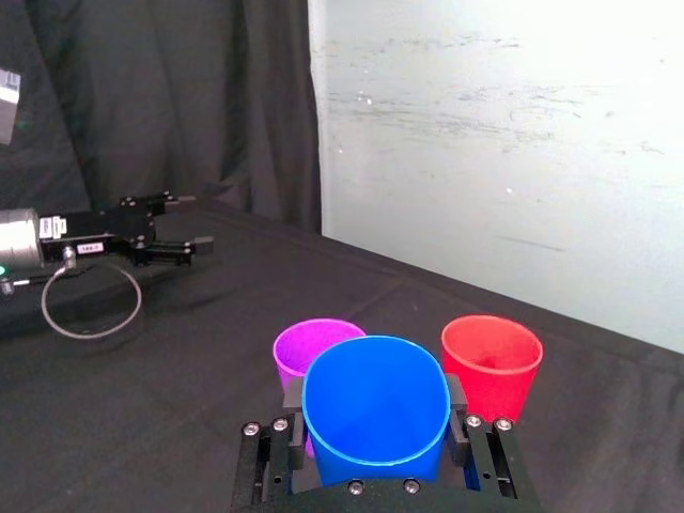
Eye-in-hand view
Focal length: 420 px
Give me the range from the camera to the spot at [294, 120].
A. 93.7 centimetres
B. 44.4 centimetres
A
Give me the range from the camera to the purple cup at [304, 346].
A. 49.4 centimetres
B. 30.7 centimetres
B
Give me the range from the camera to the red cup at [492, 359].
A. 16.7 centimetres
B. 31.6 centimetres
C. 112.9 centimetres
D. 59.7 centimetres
B
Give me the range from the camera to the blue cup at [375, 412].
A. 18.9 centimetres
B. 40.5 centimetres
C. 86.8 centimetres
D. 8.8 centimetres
A
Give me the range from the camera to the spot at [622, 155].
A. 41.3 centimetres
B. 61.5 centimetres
B
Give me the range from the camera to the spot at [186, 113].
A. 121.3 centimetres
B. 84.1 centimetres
B
